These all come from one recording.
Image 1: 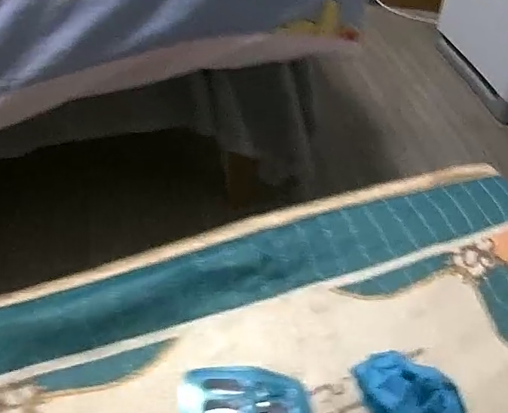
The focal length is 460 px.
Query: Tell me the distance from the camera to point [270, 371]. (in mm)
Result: 241 millimeters
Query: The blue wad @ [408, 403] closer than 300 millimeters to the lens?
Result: yes
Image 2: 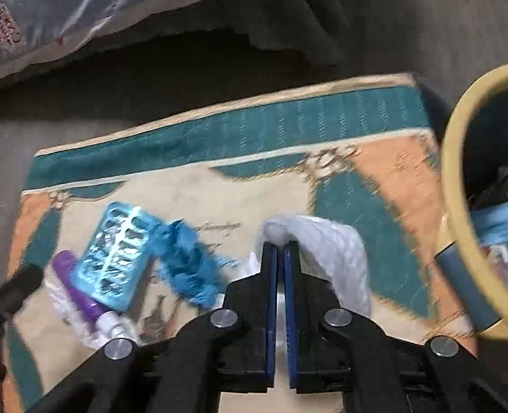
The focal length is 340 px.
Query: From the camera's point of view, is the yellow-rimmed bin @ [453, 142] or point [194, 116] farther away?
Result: point [194, 116]
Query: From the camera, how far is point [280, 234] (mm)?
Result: 129 millimeters
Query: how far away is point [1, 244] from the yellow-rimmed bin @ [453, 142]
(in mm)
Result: 1011 millimeters
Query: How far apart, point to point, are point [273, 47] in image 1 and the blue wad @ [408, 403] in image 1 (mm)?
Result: 320 millimeters
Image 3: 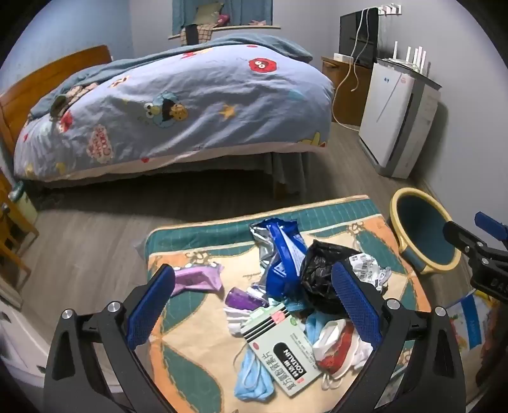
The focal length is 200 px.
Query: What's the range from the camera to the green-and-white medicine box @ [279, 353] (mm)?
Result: 199 millimeters
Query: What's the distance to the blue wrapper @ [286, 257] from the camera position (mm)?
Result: 272 millimeters
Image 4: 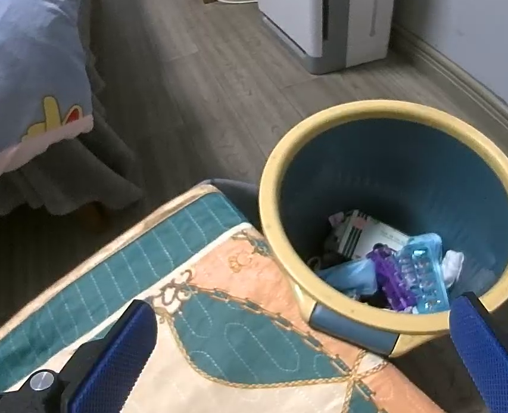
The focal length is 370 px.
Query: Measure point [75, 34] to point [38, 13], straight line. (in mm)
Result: 56 millimeters
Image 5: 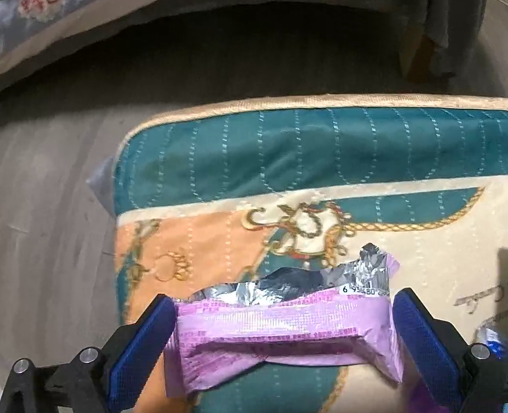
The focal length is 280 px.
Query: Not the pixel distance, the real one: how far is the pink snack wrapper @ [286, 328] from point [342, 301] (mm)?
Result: 25 millimeters
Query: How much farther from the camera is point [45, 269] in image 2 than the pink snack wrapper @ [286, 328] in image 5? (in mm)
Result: 240 millimeters
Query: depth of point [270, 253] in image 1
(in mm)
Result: 302 millimeters
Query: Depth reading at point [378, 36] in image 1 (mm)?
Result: 1145 millimeters
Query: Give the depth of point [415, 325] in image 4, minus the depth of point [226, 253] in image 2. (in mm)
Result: -49 millimeters
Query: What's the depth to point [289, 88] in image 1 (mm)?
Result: 526 millimeters
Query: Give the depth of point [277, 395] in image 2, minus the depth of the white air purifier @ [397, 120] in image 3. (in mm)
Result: -432 millimeters
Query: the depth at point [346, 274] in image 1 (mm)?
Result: 297 millimeters
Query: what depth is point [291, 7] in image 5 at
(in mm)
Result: 553 millimeters
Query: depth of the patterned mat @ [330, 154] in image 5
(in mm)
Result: 133 millimeters
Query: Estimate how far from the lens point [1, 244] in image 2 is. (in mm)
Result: 735 millimeters
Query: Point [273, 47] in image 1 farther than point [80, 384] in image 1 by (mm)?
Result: 166 millimeters
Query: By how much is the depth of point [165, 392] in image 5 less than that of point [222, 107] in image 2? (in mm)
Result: 224 millimeters
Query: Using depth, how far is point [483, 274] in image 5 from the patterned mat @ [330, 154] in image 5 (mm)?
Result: 106 millimeters
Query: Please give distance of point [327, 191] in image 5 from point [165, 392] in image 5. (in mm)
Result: 128 millimeters
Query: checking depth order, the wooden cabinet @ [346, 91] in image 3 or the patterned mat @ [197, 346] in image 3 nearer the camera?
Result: the patterned mat
